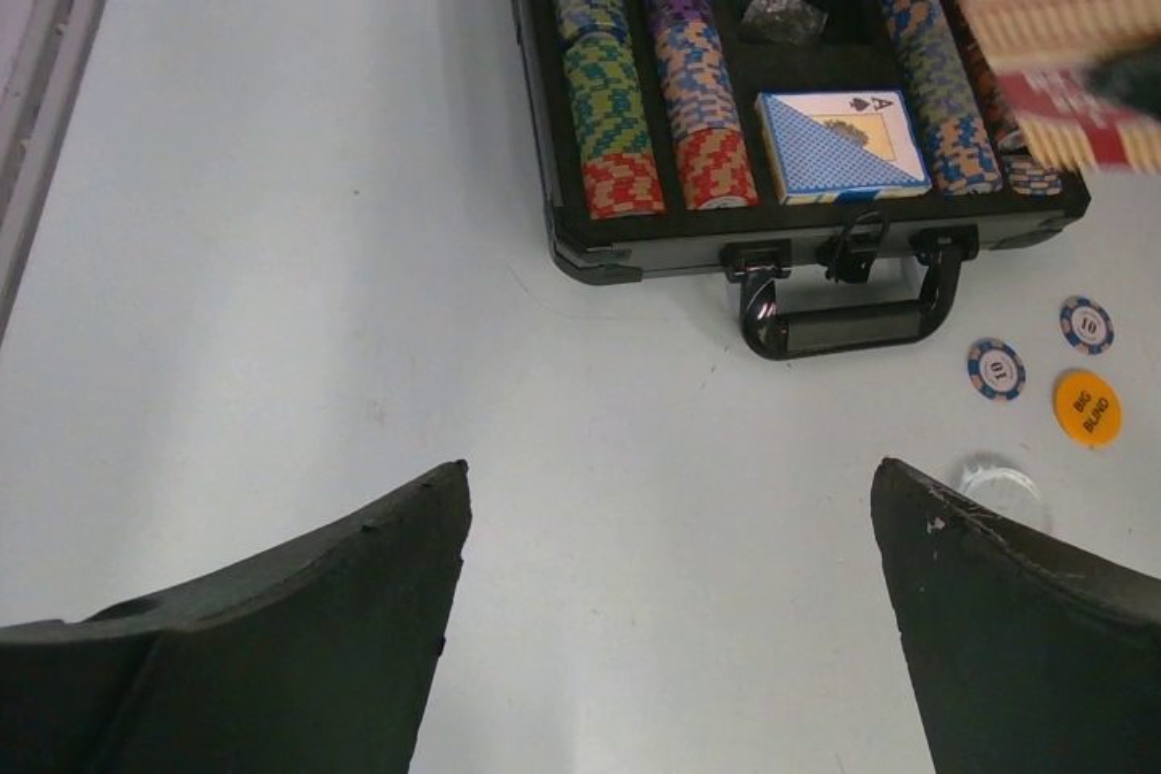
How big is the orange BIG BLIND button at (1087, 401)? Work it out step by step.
True size ≈ 4.9 cm
Edges: (1087, 371), (1087, 444)
Apparent size = 444 - 371 = 73 px
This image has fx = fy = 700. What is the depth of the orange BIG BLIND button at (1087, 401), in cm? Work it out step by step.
Depth = focal length * true size / apparent size = 700 * 4.9 / 73 = 47.0 cm
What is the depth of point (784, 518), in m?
0.384
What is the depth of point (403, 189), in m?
0.387
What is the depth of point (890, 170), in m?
0.388
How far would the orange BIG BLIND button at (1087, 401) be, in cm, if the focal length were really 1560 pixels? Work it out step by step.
Depth = focal length * true size / apparent size = 1560 * 4.9 / 73 = 104.7 cm
